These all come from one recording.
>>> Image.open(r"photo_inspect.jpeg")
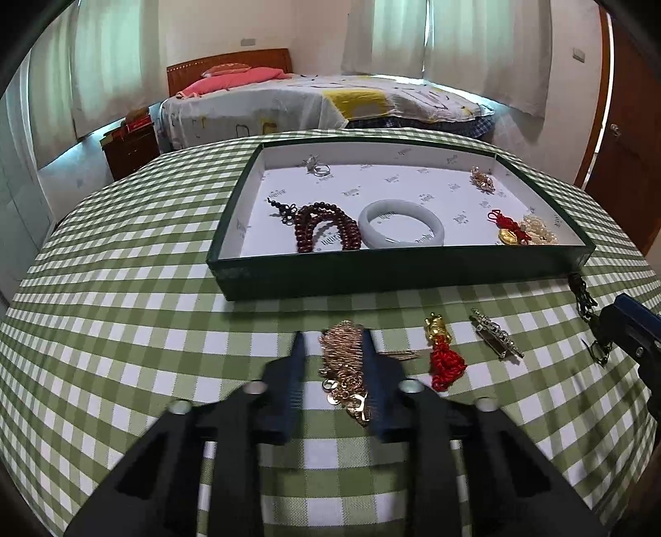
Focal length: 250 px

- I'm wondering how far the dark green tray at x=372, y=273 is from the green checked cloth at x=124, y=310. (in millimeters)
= 181
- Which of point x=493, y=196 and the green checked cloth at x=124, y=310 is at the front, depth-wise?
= green checked cloth at x=124, y=310
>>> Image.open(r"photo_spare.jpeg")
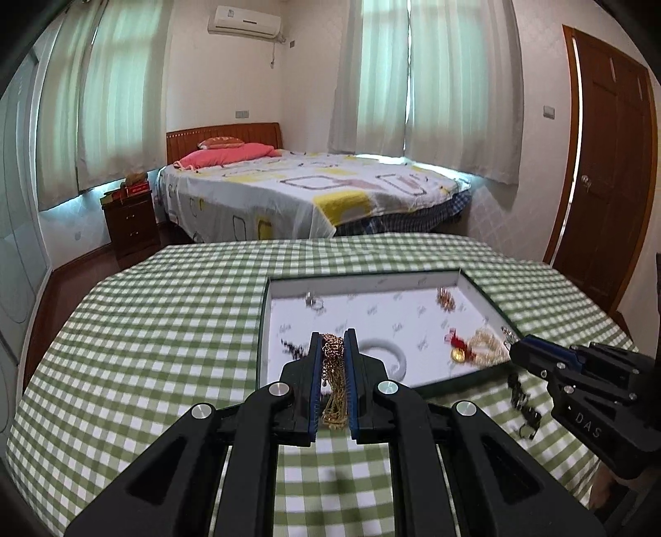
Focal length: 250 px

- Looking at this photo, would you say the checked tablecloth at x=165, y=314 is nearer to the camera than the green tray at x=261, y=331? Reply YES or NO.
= NO
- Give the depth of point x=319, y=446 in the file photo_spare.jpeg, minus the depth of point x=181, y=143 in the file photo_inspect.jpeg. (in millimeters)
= -1113
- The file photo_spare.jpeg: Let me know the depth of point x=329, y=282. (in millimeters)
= 388
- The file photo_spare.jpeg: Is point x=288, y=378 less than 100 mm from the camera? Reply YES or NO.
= YES
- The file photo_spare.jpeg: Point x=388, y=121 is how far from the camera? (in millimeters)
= 1697
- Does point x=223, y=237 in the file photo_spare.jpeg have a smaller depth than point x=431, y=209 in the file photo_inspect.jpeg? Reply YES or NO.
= NO
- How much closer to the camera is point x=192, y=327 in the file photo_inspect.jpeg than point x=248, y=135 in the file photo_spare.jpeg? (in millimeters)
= 2232
